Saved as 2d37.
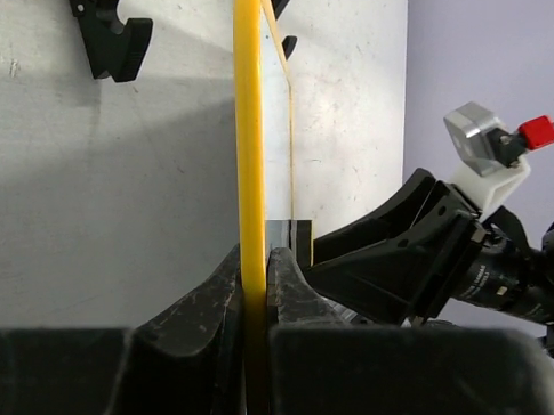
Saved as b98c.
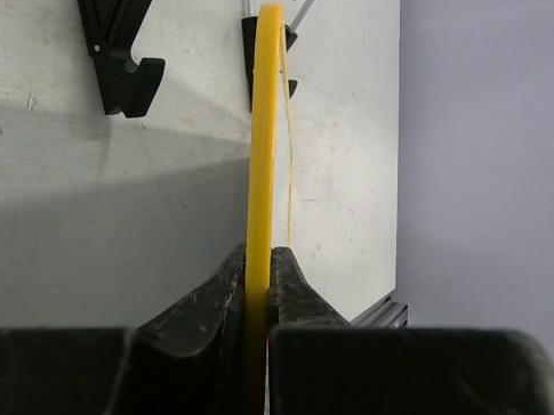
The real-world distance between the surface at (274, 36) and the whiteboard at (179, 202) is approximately 18.5cm.
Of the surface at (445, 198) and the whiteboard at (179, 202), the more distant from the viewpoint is the surface at (445, 198).
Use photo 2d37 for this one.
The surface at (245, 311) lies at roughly 10.2cm from the camera.
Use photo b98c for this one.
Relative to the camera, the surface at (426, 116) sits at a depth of 78.4cm.
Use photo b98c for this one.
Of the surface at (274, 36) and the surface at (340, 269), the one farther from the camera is the surface at (340, 269).
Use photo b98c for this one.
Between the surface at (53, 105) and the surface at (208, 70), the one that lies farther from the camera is the surface at (208, 70).
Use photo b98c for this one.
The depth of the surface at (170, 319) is 8.5cm.
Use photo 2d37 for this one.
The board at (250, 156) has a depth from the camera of 9.8cm.
